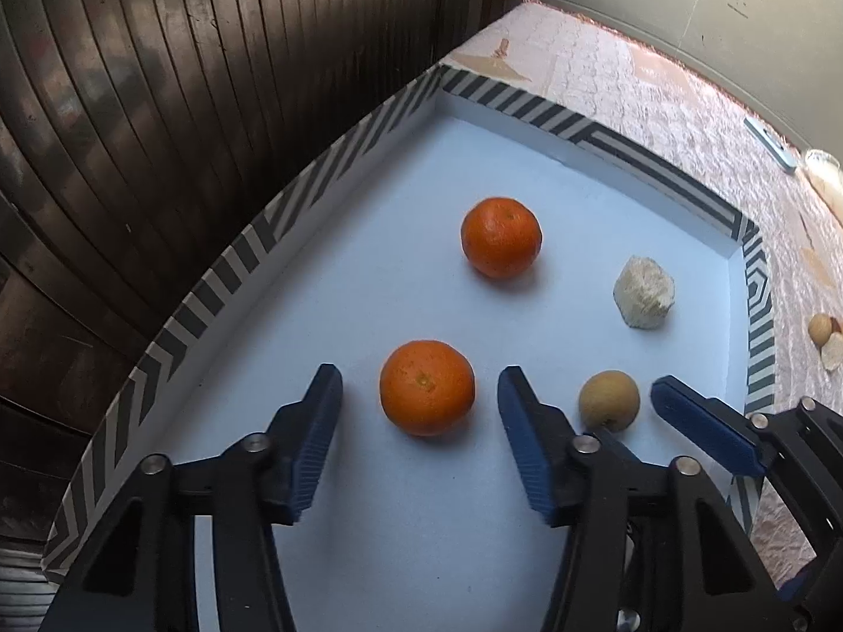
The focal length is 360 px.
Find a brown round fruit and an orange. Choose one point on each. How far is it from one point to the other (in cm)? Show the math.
Brown round fruit: pixel (611, 394), depth ≈ 11.3 cm
Orange: pixel (427, 381), depth ≈ 10.6 cm
Difference in the image plane ≈ 6.7 cm
Depth difference = 11.3 - 10.6 = 0.7 cm
Total distance = √(difference in the image plane² + depth difference²) = √(6.7² + 0.7²) = 6.7 cm
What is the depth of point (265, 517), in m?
0.059
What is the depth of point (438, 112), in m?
0.211
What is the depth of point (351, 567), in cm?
9.6
